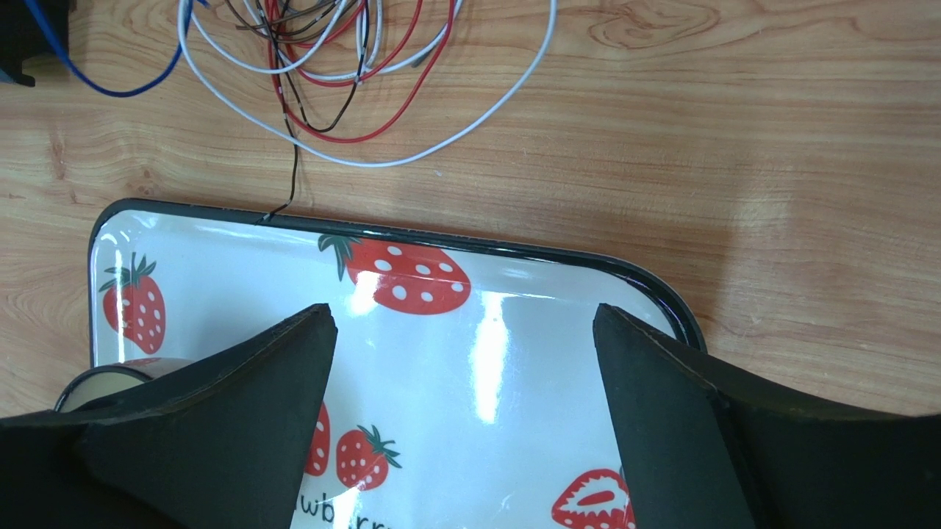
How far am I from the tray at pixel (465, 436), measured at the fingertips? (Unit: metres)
approximately 0.099 metres
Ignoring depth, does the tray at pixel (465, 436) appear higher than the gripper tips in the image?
no
